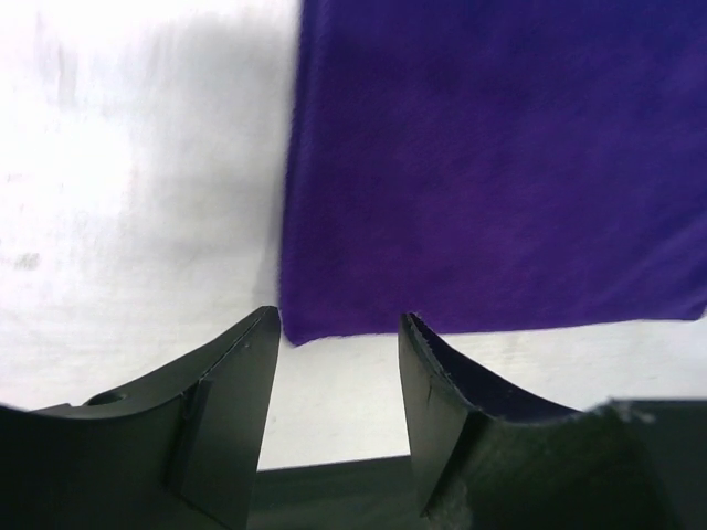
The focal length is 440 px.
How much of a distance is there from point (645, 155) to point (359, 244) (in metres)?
0.153

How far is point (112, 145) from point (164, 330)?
8.5cm

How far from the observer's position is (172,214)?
17.7 cm

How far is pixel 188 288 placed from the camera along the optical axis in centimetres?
19.4

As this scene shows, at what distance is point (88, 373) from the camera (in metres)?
0.201

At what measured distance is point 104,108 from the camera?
0.153 metres

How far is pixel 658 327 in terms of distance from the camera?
29.9 cm

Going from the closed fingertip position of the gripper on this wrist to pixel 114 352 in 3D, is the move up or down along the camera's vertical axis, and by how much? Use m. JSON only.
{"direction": "down", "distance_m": 0.021}

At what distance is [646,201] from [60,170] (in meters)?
0.278

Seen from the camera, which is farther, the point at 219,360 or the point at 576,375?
the point at 576,375

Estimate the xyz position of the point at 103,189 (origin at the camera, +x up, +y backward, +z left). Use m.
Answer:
(0.031, -0.165, 0.095)

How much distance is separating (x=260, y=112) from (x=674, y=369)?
354 millimetres

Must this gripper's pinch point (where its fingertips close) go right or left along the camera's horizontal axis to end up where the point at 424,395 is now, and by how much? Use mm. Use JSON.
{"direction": "right", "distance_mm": 21}

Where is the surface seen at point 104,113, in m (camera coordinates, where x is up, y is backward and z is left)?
(0.056, -0.154, 0.088)

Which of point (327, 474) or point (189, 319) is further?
point (327, 474)

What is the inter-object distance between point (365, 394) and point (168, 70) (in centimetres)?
19.1

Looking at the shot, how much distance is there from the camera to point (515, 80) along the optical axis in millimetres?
181

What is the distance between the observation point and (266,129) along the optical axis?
0.560 ft

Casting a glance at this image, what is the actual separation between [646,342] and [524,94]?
22.0cm

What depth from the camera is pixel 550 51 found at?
0.179 m

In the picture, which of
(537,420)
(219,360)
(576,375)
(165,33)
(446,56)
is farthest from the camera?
(576,375)

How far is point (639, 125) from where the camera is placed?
20.7cm

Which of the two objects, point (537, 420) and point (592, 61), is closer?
point (537, 420)

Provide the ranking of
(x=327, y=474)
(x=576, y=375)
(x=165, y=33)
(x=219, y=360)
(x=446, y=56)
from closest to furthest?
1. (x=219, y=360)
2. (x=165, y=33)
3. (x=446, y=56)
4. (x=327, y=474)
5. (x=576, y=375)

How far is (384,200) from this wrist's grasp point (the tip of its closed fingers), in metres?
0.068

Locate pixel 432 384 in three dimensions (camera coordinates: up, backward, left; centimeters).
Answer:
(-2.2, -8.5, -1.6)

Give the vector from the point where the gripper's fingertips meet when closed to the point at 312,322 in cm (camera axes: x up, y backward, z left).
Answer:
(-0.9, -6.5, 1.4)
